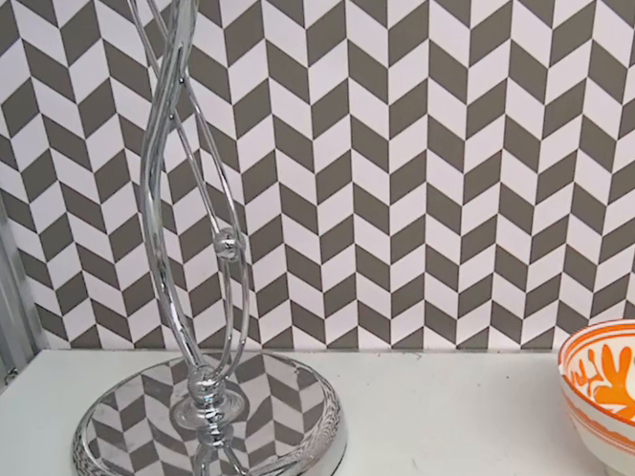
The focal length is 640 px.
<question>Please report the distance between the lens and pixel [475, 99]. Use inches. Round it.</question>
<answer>18 inches</answer>
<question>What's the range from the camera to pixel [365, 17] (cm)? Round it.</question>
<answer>44 centimetres</answer>
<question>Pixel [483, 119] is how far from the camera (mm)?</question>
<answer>448 millimetres</answer>
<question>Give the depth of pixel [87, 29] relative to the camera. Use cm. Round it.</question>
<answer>45 centimetres</answer>
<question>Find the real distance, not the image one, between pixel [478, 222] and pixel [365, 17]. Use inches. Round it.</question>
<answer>6 inches</answer>
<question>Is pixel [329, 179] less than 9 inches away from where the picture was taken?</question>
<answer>no</answer>
